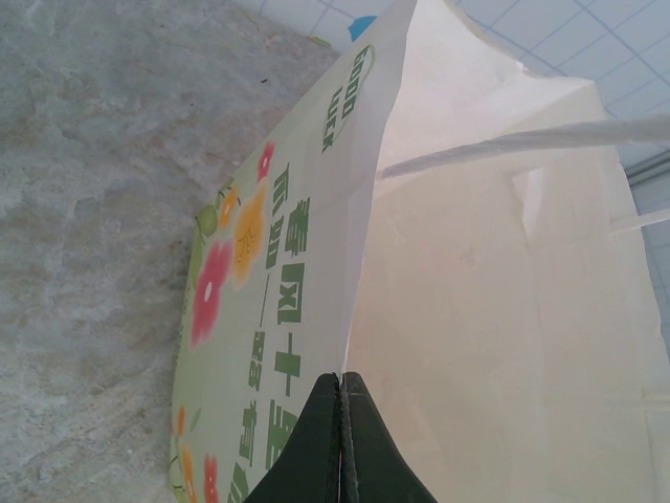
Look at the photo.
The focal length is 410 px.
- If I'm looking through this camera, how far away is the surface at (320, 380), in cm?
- ~8.8 cm
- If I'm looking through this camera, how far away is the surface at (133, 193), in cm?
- ~34.5 cm
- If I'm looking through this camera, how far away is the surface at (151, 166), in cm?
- ~36.0 cm
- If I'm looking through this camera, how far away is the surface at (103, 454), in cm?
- ~27.9 cm
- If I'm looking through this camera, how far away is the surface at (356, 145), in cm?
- ~7.9 cm
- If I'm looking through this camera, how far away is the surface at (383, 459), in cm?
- ~5.9 cm
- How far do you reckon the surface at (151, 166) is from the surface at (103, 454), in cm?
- ~23.0 cm
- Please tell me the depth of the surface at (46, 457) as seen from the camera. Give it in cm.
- ~26.4 cm
